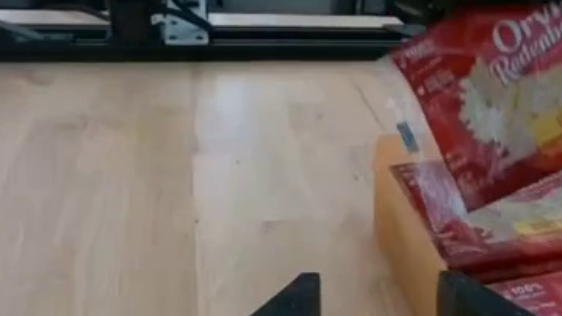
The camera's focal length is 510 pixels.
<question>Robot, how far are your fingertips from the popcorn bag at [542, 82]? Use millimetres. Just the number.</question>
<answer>197</answer>
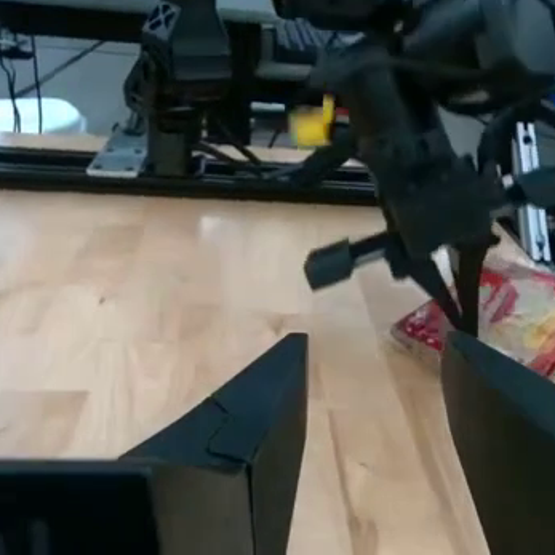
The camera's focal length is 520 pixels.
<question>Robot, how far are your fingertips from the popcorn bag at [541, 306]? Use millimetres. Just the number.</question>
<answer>334</answer>
